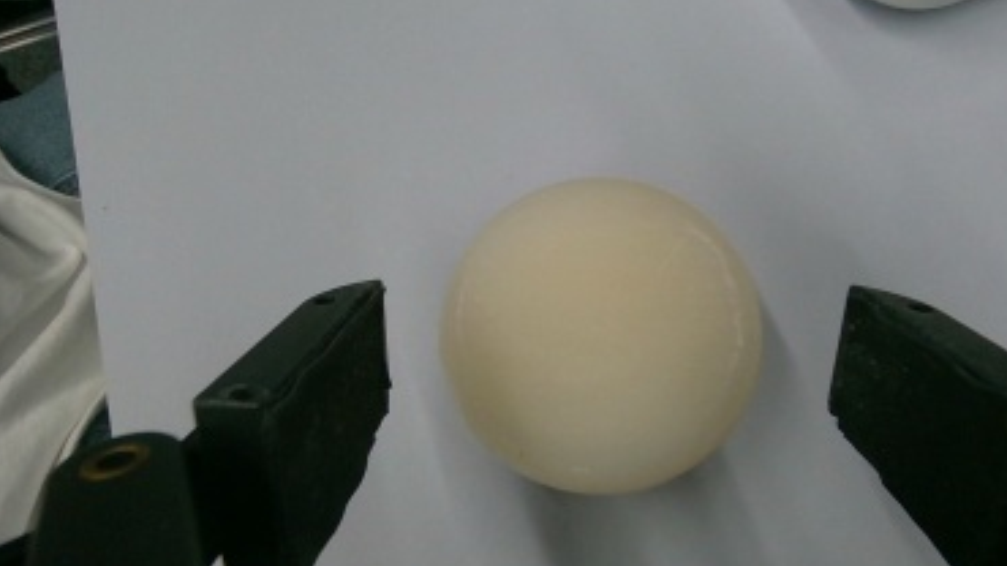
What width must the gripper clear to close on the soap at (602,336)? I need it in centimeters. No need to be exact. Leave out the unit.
7

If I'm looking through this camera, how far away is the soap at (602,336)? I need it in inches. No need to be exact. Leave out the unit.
4

